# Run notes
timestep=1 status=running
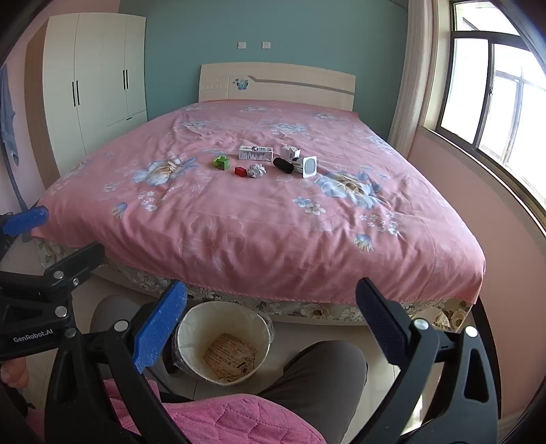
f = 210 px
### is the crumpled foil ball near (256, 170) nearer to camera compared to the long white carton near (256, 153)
yes

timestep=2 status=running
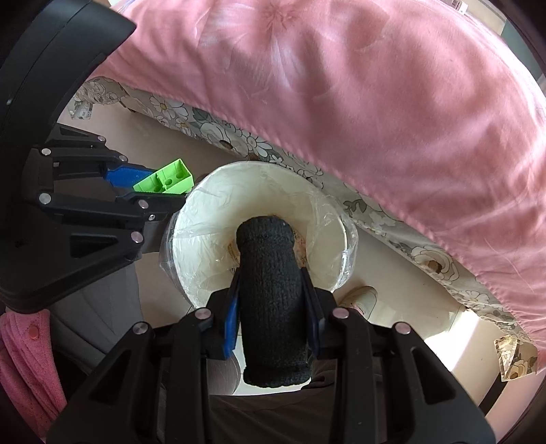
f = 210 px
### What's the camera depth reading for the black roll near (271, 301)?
The z-distance from the camera to the black roll near (271, 301) is 3.5 inches.

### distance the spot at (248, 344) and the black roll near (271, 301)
The distance from the spot at (248, 344) to the black roll near (271, 301) is 0.9 inches.

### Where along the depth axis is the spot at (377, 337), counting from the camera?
Seen from the camera, the spot at (377, 337) lies at a depth of 2.6 inches.

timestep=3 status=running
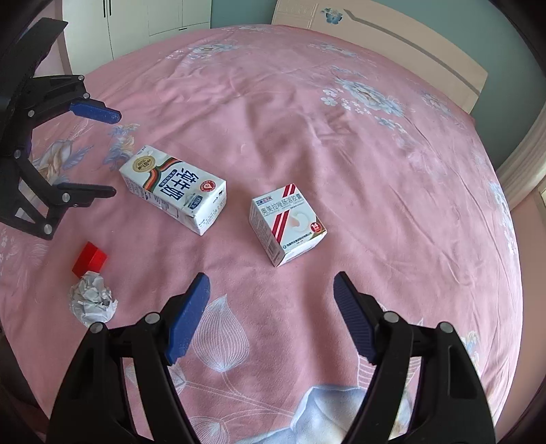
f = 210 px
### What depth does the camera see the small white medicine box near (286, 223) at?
By my estimate, the small white medicine box near (286, 223) is 6.6 inches from the camera.

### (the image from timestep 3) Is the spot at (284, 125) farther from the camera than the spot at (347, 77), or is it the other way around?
Of the spot at (284, 125) and the spot at (347, 77), the more distant from the viewpoint is the spot at (347, 77).

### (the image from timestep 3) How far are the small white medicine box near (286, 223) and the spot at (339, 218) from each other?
The Euclidean distance from the small white medicine box near (286, 223) to the spot at (339, 218) measures 3.2 inches.

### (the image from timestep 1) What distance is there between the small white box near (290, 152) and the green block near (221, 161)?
distance from the small white box near (290, 152) to the green block near (221, 161) is roughly 9.7 inches

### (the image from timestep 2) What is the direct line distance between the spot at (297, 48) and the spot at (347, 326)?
The spot at (297, 48) and the spot at (347, 326) are 6.3 inches apart.

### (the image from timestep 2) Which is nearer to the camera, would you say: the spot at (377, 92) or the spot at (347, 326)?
Depth-wise, of the spot at (377, 92) and the spot at (347, 326), the nearer is the spot at (347, 326).

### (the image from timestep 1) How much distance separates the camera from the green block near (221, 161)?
The range from the camera to the green block near (221, 161) is 25.4 inches.

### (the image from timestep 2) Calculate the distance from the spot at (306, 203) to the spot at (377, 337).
The Euclidean distance from the spot at (306, 203) to the spot at (377, 337) measures 10.7 inches.

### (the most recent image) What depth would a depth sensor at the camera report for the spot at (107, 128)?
In camera coordinates, the spot at (107, 128) has a depth of 10.4 inches.

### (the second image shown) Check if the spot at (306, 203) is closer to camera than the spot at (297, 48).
no

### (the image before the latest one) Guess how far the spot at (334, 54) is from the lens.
The camera sees the spot at (334, 54) at a depth of 3.7 inches.

